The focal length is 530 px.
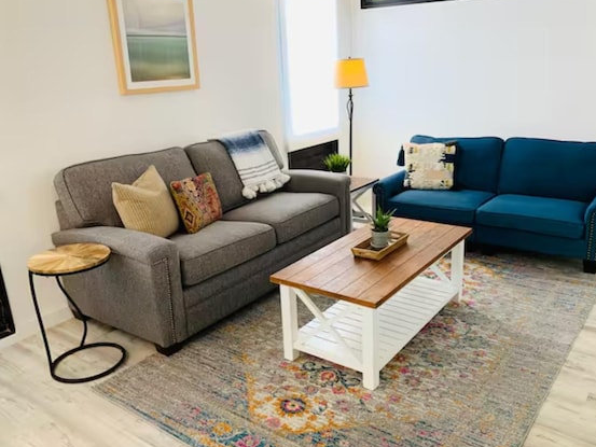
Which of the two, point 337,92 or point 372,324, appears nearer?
point 372,324

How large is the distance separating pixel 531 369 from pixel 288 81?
319 cm

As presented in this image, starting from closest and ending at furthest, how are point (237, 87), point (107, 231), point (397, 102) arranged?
point (107, 231)
point (237, 87)
point (397, 102)

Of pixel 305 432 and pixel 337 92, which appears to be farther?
pixel 337 92

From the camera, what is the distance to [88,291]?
9.85 ft

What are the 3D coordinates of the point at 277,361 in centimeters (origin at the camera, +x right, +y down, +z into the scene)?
(-10, 70, 273)

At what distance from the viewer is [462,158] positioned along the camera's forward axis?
434 centimetres

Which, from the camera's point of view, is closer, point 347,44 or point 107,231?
point 107,231

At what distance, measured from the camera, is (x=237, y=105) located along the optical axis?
429cm

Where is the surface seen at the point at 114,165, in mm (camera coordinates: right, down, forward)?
(-1099, -349, 3227)

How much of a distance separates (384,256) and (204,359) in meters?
1.07

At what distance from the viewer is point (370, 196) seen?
5.53 metres

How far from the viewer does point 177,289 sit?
2.73 m

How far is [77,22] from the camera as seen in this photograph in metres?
3.14

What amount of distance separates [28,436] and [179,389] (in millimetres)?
639

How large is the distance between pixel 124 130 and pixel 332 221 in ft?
5.17

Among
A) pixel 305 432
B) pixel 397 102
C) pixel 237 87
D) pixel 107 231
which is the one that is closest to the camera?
pixel 305 432

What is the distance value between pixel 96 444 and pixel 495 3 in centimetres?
442

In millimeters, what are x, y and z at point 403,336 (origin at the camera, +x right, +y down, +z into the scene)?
(532, 570, 2675)

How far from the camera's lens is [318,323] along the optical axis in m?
2.82

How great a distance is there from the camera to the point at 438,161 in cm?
431

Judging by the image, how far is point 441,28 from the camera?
4.86 m

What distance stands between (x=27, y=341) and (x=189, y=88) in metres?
1.97
